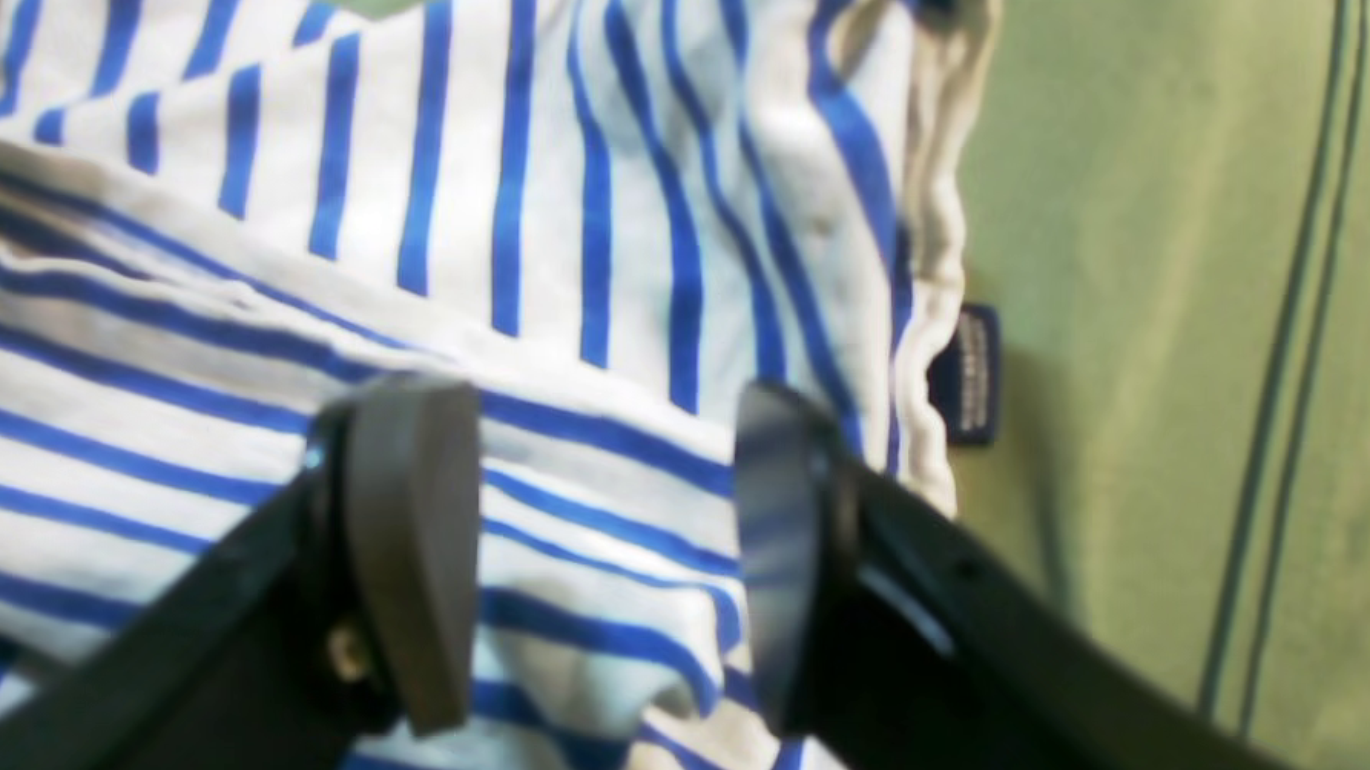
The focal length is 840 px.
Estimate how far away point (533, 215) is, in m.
0.175
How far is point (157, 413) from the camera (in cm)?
16.8
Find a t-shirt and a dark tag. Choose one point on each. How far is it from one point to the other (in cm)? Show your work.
T-shirt: pixel (82, 336), depth ≈ 16.9 cm
Dark tag: pixel (970, 373), depth ≈ 18.5 cm
Gap in the image plane ≈ 18.6 cm
Depth gap = 18.5 - 16.9 = 1.6 cm
Total distance = √(gap in the image plane² + depth gap²) = √(18.6² + 1.6²) = 18.7 cm
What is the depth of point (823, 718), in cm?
9.4
